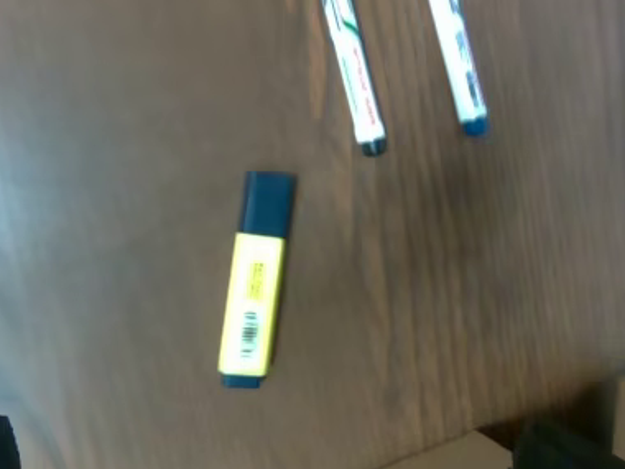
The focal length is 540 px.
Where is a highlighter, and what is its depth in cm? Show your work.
Position in the image: (247, 341)
Endpoints: (240, 387), (270, 173)
Apparent size = √((270 − 240)² + (387 − 173)²) = 216 px
True size ≈ 11.5 cm
Distance = focal length × true size ÷ apparent size = 540 × 11.5 ÷ 216 = 28.8 cm
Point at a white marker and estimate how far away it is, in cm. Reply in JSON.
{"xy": [342, 23], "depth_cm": 28.4}
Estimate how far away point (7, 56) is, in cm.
26.4
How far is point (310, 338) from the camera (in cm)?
30.8
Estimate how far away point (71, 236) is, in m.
0.277
